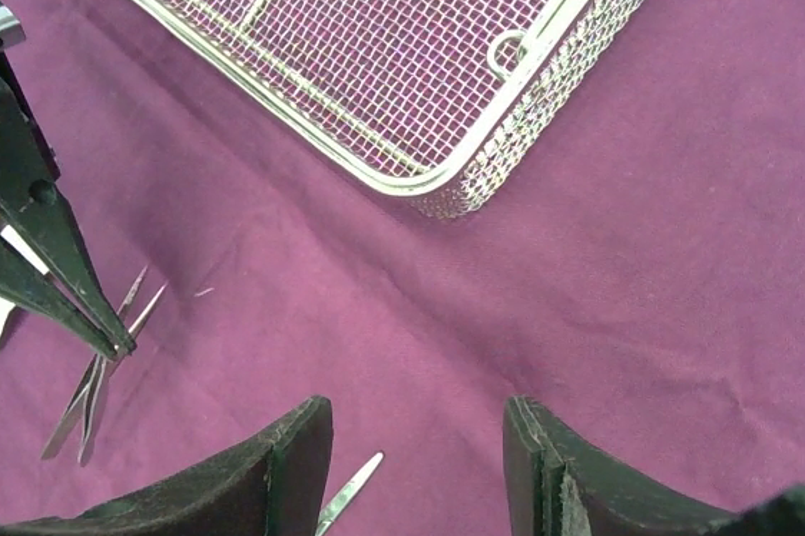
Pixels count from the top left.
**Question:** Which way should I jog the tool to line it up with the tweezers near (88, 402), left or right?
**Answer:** left

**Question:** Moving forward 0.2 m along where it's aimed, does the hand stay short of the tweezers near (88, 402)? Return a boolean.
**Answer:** False

